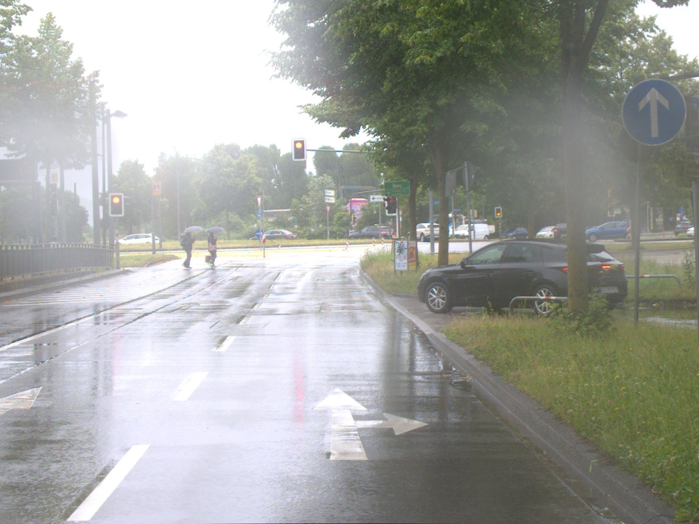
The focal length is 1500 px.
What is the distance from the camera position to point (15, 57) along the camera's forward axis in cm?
3844

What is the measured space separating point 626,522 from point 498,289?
531 cm

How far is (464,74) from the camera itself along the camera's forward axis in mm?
36980

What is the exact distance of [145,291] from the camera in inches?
1663

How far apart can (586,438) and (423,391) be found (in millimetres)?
33270

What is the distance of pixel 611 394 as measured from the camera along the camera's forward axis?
40.4 feet

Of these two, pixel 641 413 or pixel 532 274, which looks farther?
pixel 532 274

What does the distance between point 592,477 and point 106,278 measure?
40466 millimetres

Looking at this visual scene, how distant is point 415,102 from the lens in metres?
38.1

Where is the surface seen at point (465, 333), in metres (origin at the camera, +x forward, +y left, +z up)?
(21.49, -1.65, -1.02)

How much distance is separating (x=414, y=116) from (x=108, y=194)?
27.1 meters

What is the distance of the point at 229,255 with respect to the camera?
7882 cm

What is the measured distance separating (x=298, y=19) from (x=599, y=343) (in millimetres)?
21984

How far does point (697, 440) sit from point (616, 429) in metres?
1.33

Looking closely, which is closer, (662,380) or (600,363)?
(662,380)

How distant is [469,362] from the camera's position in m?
18.3

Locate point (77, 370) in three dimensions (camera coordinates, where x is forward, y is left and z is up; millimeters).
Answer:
(62427, 11353, -4511)

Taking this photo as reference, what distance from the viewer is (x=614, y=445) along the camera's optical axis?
10143 mm

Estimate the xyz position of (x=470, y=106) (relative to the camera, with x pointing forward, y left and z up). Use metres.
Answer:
(36.62, -2.95, 3.76)

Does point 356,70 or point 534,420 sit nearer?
point 534,420

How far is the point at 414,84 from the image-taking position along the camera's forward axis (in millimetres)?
37117

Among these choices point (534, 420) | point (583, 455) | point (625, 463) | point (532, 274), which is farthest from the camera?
point (532, 274)

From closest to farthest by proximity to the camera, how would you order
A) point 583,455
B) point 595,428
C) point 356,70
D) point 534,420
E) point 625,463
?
point 625,463
point 583,455
point 595,428
point 534,420
point 356,70
